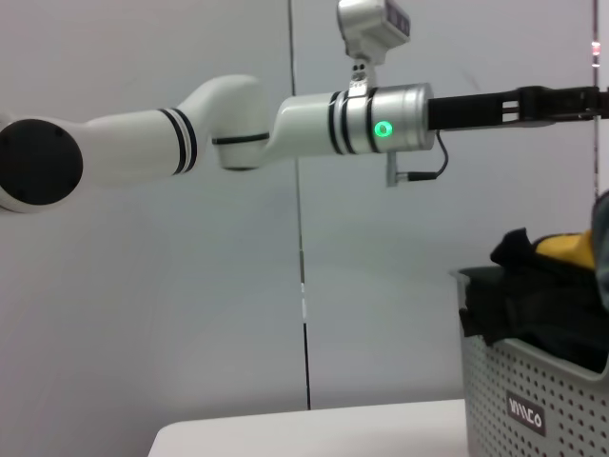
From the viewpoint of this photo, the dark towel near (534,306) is 452 mm away.
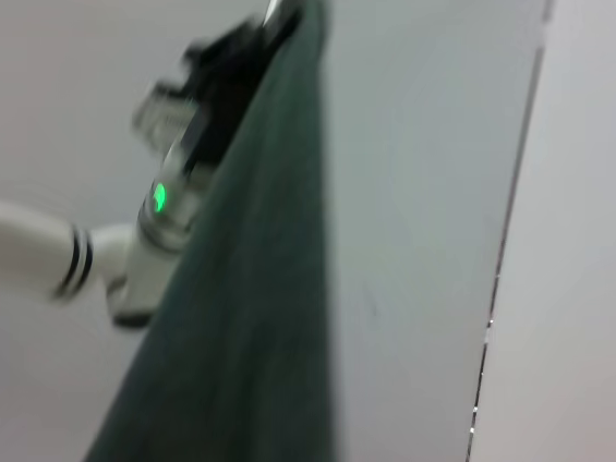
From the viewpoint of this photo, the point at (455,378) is 847 mm away.
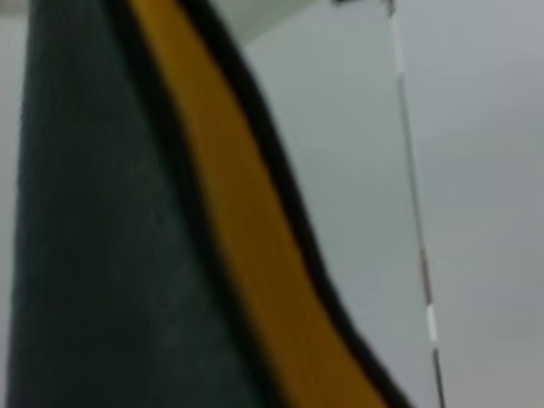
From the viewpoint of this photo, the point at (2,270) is 837 mm away.
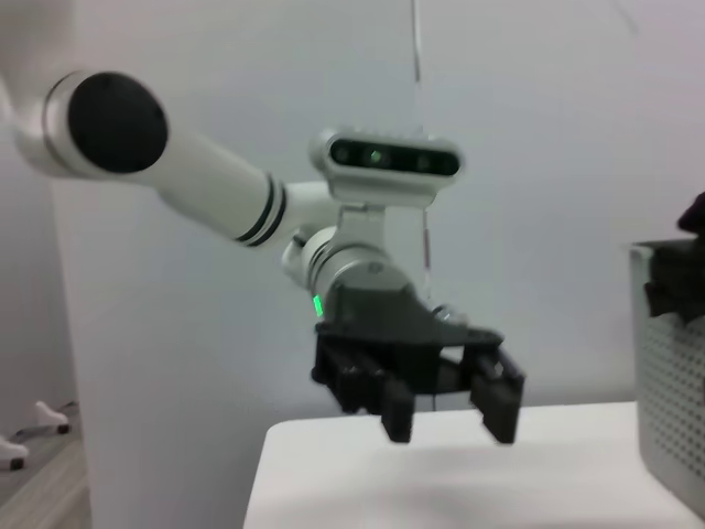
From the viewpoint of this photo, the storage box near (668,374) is 505 mm away.
